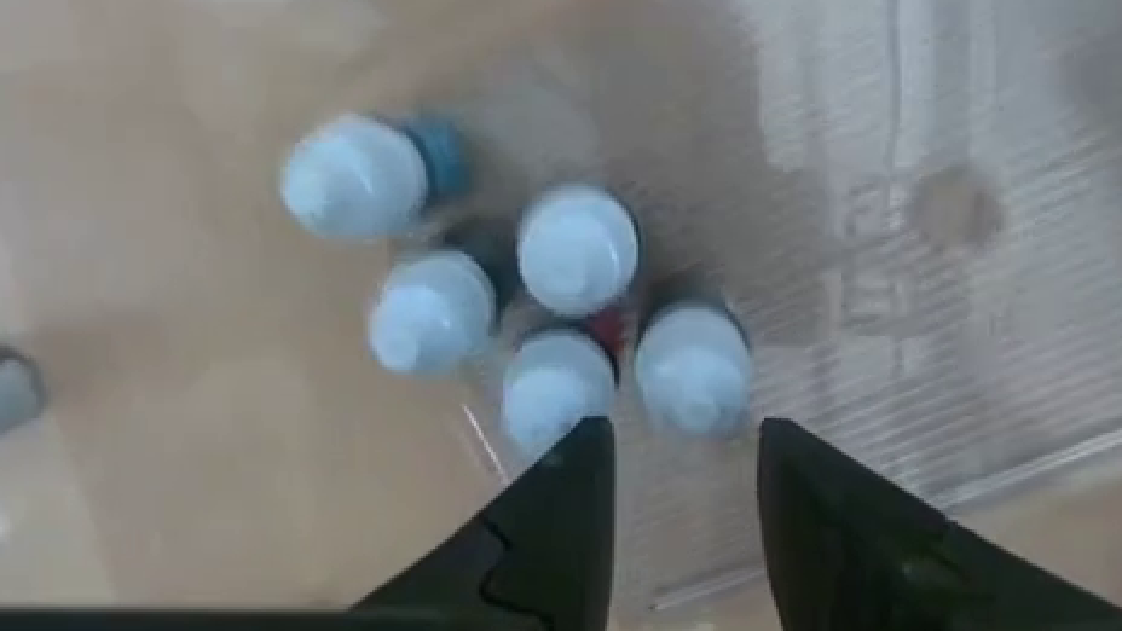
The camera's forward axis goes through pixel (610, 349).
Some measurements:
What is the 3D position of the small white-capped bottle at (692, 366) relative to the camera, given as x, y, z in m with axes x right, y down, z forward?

(0.012, 0.004, 0.113)

